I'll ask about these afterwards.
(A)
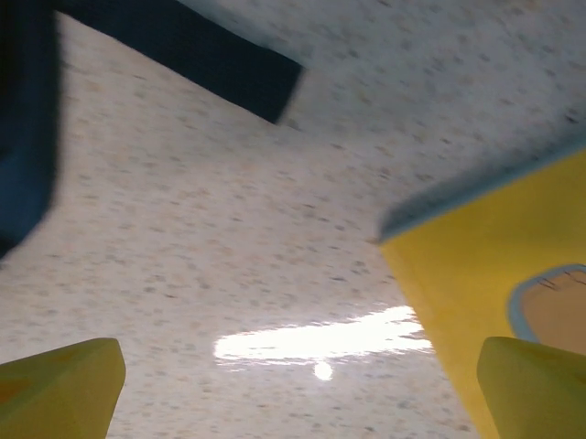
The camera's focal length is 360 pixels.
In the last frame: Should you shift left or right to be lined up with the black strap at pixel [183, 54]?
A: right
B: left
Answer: B: left
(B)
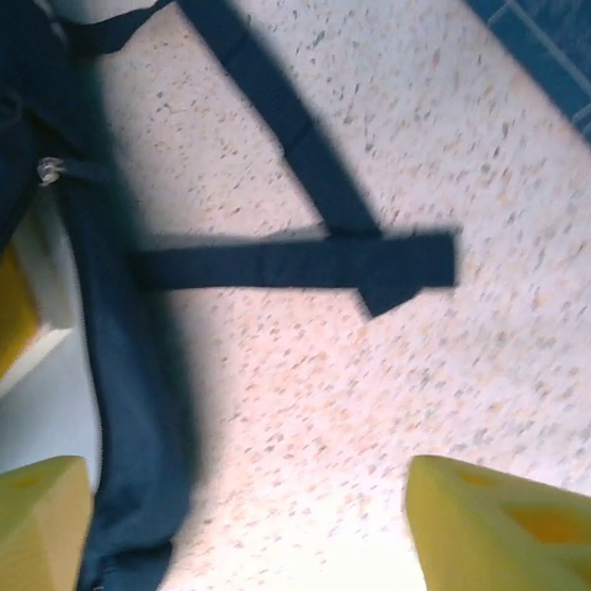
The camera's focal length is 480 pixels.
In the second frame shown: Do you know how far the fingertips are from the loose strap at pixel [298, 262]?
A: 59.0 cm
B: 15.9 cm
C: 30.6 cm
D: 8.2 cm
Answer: B: 15.9 cm
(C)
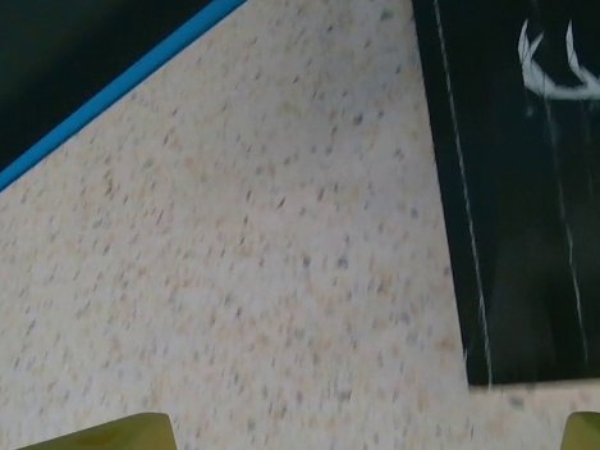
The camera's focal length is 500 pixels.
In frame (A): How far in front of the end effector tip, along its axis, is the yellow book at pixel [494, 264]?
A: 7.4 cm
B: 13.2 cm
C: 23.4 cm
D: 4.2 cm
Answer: D: 4.2 cm
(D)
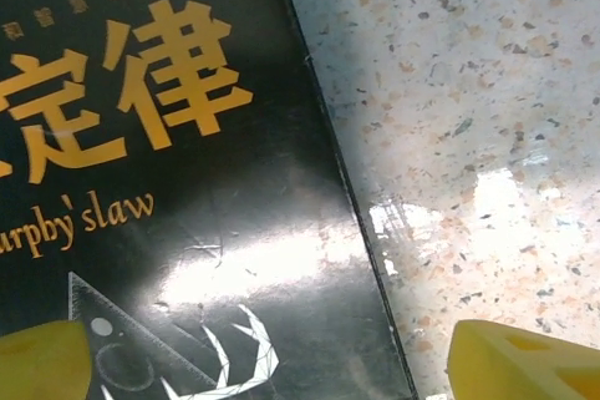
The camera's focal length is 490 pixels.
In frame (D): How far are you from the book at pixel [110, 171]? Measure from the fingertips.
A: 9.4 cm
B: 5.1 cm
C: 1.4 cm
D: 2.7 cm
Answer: B: 5.1 cm
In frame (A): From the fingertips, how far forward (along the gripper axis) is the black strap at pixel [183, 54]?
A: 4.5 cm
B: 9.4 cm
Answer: B: 9.4 cm
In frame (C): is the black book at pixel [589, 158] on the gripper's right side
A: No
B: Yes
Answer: B: Yes
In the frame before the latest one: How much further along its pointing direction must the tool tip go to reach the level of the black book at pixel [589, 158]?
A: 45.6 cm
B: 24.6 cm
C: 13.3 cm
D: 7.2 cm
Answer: D: 7.2 cm
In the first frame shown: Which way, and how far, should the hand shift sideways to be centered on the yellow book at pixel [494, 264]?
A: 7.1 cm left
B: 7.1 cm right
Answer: B: 7.1 cm right
